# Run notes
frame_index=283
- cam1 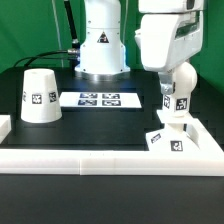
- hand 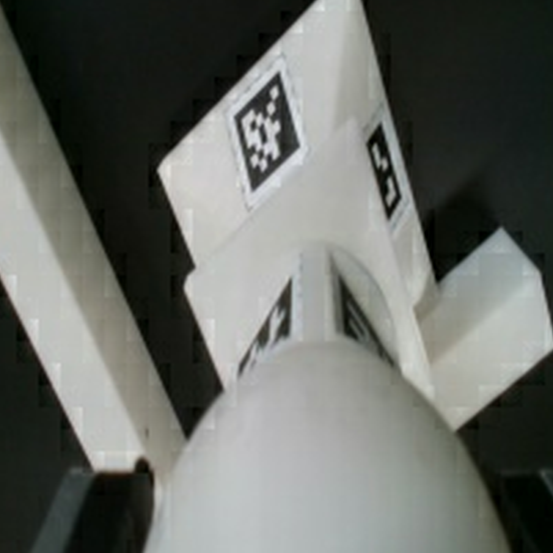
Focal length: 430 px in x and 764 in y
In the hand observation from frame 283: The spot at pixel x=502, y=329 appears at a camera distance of 6.5 inches.
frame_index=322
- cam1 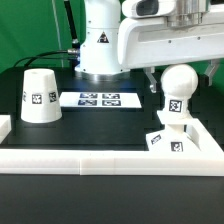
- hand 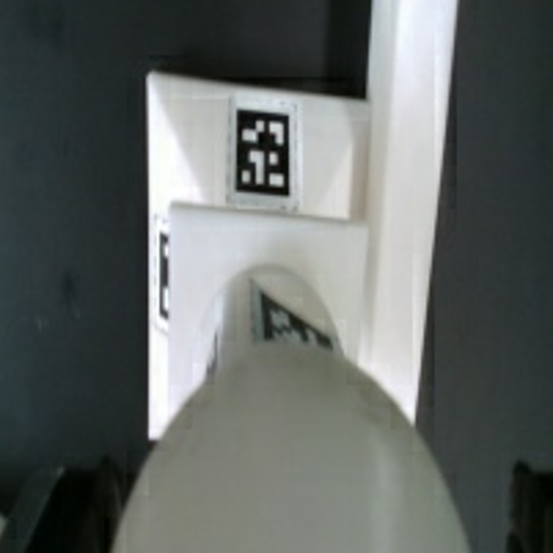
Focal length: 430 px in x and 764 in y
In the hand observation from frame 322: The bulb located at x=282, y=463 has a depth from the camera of 2.3 inches.
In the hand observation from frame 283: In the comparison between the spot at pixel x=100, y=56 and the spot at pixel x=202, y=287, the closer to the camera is the spot at pixel x=202, y=287.
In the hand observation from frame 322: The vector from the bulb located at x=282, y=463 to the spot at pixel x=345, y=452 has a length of 0.3 inches.
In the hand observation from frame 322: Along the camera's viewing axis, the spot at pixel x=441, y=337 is 7.9 inches out.
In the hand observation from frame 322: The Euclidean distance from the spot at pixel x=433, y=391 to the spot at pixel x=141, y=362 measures 5.3 inches.
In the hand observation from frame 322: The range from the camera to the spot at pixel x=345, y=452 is 2.3 inches.
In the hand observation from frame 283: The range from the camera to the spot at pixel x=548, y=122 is 7.0 inches.
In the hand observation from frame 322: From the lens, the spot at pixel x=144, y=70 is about 6.7 inches away.
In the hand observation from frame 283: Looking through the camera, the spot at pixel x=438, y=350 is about 6.7 inches away.
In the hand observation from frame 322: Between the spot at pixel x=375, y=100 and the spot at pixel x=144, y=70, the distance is 3.5 inches.
